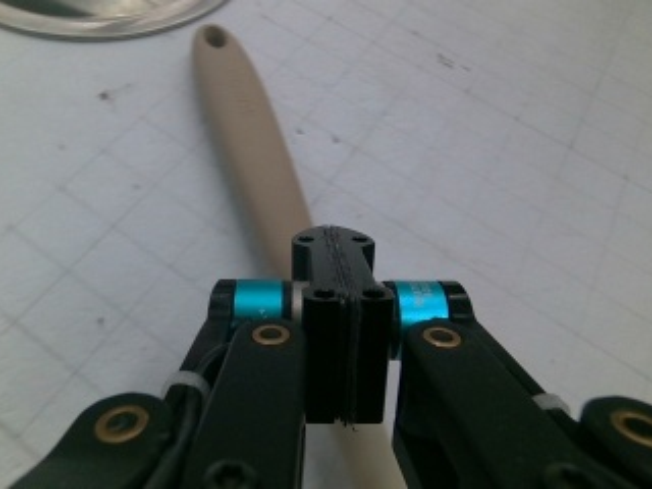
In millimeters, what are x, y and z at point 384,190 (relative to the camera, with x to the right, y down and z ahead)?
(21, -20, 164)

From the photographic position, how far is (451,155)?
0.18m

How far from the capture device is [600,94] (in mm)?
214

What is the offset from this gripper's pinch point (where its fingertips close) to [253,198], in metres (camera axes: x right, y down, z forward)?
(-0.023, -0.022, 0.028)

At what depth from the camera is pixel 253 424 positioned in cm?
5.1

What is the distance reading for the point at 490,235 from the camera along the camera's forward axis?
0.16 m

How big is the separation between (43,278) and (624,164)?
0.735 feet

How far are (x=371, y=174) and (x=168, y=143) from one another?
7.6 centimetres

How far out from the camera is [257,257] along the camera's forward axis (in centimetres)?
13.9

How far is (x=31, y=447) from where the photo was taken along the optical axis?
0.10m

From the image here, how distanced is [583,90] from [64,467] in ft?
0.79

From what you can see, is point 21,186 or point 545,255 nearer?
point 21,186

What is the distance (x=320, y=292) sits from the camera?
7.7 centimetres

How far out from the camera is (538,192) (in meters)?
0.18

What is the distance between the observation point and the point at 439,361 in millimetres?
65

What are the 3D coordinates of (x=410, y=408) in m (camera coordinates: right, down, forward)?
(0.013, 0.025, 0.069)

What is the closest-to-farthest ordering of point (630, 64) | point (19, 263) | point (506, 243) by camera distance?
1. point (19, 263)
2. point (506, 243)
3. point (630, 64)

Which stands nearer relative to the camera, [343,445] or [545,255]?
[343,445]

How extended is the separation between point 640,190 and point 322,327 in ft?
0.57

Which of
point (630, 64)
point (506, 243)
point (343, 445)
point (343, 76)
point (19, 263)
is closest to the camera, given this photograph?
point (343, 445)

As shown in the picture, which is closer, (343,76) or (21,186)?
(21,186)

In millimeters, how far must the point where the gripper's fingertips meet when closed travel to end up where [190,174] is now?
68

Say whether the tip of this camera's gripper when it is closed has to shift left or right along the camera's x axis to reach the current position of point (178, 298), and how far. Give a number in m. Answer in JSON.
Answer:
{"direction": "left", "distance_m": 0.044}

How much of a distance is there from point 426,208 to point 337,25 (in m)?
0.10

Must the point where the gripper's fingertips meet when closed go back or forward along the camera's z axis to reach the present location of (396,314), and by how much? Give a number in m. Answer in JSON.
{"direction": "back", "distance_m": 0.036}

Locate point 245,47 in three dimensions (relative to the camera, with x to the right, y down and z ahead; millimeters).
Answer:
(-35, -84, 186)

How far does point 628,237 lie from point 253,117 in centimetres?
14.8
